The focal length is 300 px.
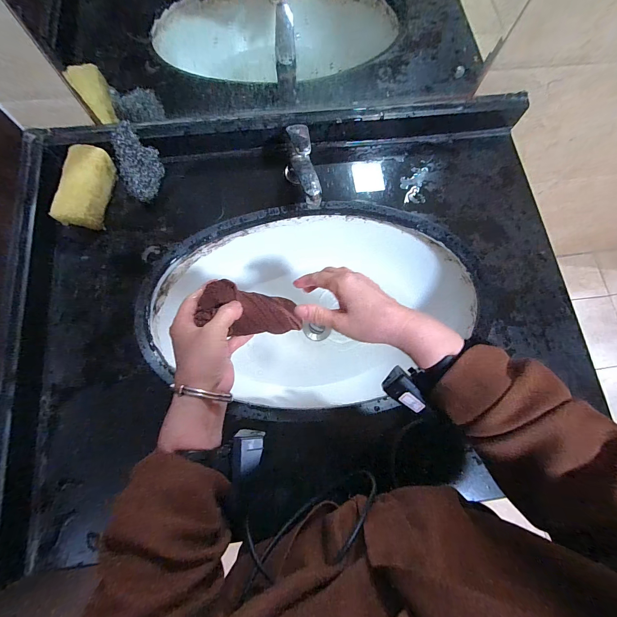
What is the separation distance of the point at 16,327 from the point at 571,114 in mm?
930

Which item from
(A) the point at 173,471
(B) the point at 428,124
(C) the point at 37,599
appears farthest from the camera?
(B) the point at 428,124

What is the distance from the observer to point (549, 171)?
685 mm

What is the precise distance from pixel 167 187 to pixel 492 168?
1.743ft

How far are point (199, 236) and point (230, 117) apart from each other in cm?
18.5

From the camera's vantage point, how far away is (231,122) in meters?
0.464

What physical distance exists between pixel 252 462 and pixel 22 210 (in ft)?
1.506

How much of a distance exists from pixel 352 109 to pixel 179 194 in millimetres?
305

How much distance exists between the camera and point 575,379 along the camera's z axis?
426 millimetres

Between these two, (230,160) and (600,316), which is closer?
(230,160)

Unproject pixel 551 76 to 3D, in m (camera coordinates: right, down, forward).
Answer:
(0.367, -0.351, 0.458)

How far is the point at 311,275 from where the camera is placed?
354 mm

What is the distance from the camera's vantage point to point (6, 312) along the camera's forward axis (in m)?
0.379

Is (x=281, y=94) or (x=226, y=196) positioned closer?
(x=281, y=94)

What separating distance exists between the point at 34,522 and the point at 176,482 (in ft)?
0.911

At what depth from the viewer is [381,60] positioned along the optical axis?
0.557 metres

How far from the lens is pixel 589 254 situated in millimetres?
1094

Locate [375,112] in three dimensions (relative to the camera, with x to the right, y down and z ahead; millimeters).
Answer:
(105, -308, 477)

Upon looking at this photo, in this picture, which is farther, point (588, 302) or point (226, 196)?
point (588, 302)

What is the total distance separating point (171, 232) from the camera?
478 mm

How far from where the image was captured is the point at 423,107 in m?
0.476

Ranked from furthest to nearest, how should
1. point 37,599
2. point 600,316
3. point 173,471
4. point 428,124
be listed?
point 600,316, point 428,124, point 37,599, point 173,471

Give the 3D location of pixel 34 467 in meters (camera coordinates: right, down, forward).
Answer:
(-0.345, 0.200, 0.382)
